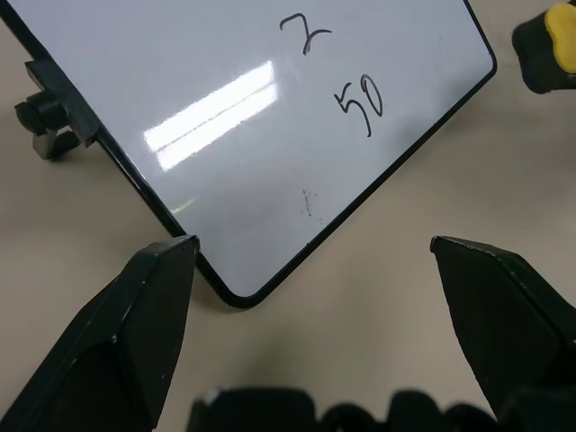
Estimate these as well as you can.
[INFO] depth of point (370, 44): 21.0 cm
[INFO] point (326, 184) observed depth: 18.3 cm
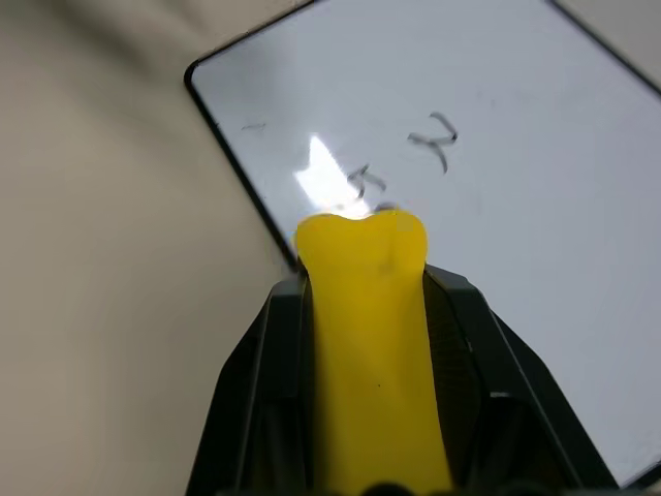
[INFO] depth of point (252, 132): 21.3 cm
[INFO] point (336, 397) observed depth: 7.9 cm
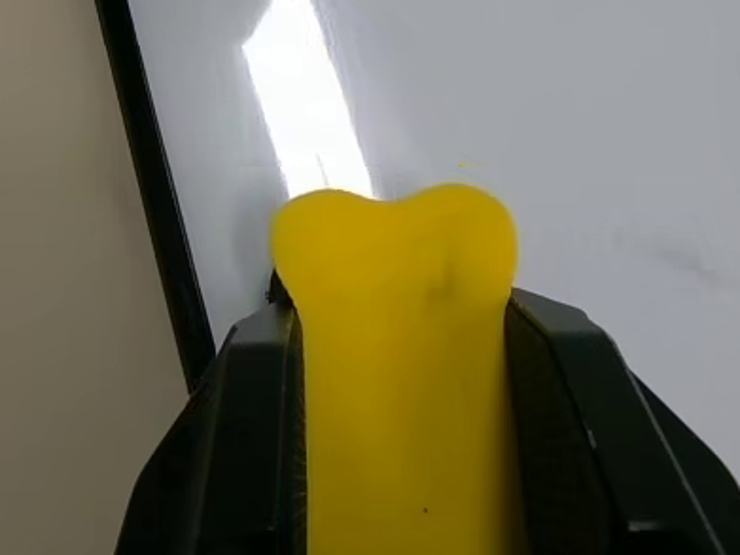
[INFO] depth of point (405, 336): 9.3 cm
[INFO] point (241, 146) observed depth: 11.5 cm
